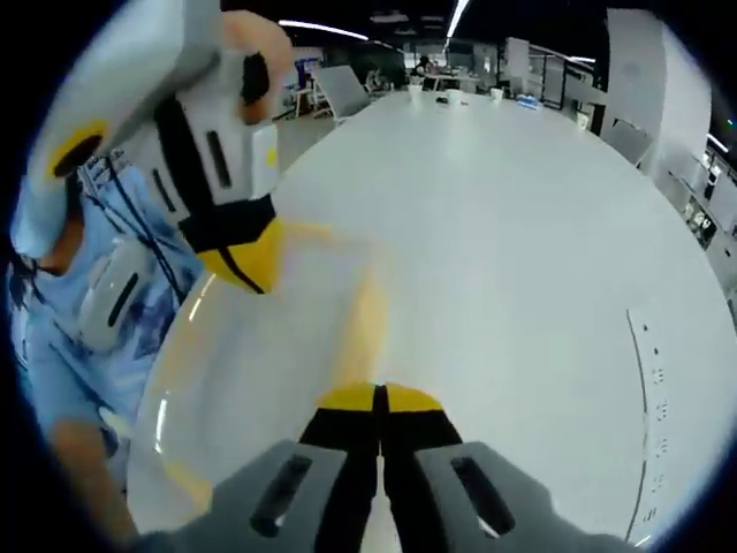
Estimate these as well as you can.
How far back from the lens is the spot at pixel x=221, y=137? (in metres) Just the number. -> 0.064
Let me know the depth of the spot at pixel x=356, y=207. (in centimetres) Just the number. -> 32.0
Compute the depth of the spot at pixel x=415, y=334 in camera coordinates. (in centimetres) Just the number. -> 19.4
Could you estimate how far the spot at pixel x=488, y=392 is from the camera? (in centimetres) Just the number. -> 15.5
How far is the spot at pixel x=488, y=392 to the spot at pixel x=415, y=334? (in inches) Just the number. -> 3.0
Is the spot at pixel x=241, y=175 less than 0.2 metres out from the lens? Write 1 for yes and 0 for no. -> 1
